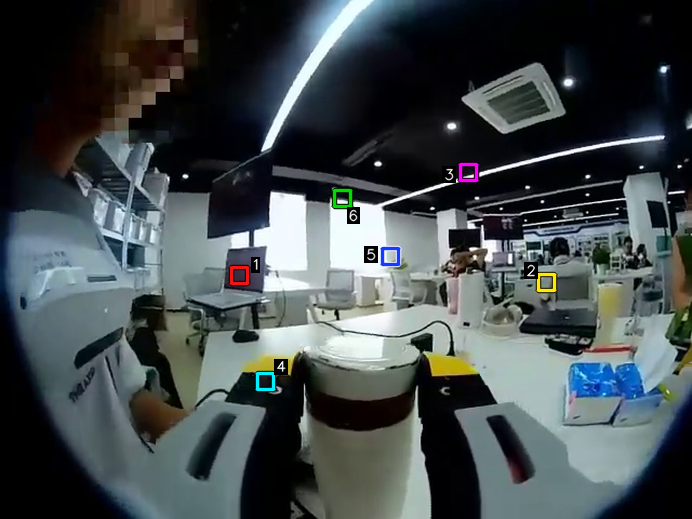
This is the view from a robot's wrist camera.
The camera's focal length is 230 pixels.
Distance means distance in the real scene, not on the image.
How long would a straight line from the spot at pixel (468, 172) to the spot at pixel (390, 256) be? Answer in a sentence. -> Measured in 3D, the distance from the spot at pixel (468, 172) to the spot at pixel (390, 256) is 9.7 feet.
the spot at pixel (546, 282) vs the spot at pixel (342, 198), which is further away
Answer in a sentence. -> Looking at the spot at pixel (546, 282) and the spot at pixel (342, 198), the one further back is the spot at pixel (342, 198).
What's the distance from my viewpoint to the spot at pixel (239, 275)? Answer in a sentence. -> From where the picture was taken, the spot at pixel (239, 275) is about 3.4 feet away.
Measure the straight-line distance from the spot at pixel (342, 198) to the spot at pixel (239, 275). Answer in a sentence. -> The distance of the spot at pixel (342, 198) from the spot at pixel (239, 275) is about 16.1 feet.
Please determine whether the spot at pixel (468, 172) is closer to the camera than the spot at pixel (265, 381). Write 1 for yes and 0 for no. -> 0
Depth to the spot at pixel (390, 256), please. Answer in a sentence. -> The range from the camera to the spot at pixel (390, 256) is 19.8 feet.
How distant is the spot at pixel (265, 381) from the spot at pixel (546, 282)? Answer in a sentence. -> In the real scene, the spot at pixel (546, 282) and the spot at pixel (265, 381) are separated by 7.6 feet, point to point.
